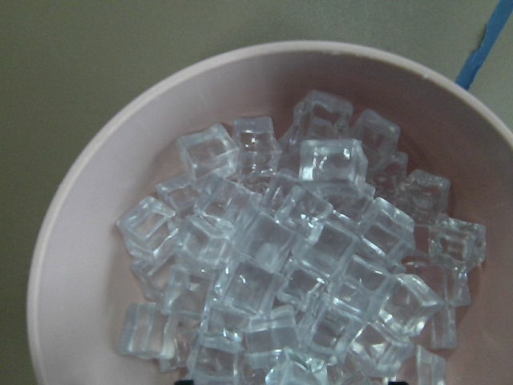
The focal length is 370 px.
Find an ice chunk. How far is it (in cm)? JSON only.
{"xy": [209, 151], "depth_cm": 17.8}
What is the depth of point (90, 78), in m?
0.222
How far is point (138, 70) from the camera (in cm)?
22.3
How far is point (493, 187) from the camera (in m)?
0.151
